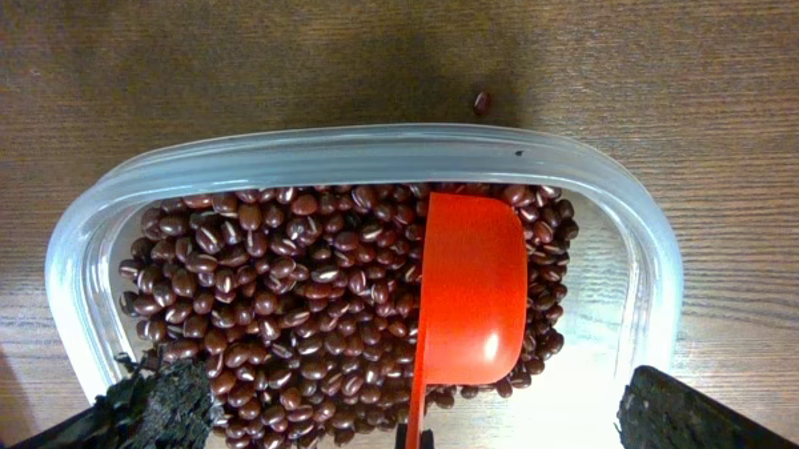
Operator: Is the bright orange-red plastic scoop near 474,251 within a radius of 0.07 m around the gripper fingertips? True or false?
Robot: True.
